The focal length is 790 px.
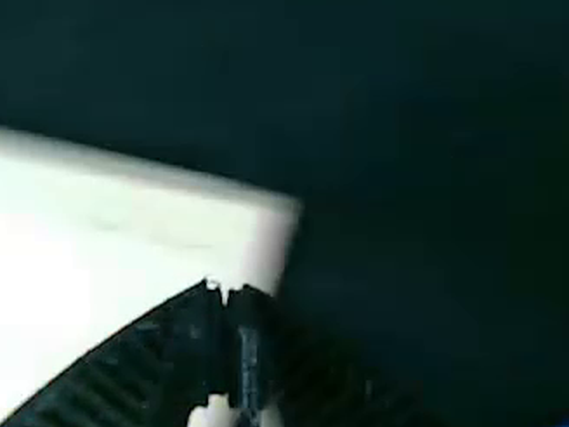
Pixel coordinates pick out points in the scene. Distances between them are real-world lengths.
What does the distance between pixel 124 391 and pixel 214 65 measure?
5.9cm

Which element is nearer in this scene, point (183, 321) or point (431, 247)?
point (183, 321)

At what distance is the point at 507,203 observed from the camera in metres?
0.142

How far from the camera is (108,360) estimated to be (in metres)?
0.107

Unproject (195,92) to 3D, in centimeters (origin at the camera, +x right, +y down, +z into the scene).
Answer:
(-1.5, -2.1, 13.5)

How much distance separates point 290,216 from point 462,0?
0.047 m

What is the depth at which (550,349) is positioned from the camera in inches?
6.02

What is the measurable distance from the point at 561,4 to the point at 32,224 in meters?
0.100

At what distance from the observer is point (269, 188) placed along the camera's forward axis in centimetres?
14.1

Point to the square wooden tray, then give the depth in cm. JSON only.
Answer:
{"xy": [75, 205], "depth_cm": 14.2}

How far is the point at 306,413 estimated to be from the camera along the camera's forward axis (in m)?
0.099

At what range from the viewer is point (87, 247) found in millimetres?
146

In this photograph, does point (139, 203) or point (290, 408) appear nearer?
point (290, 408)

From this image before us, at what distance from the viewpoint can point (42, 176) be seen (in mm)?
139

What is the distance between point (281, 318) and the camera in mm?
119

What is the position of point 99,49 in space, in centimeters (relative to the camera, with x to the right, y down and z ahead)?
(-3.1, -2.8, 13.3)

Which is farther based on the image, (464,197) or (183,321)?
(464,197)
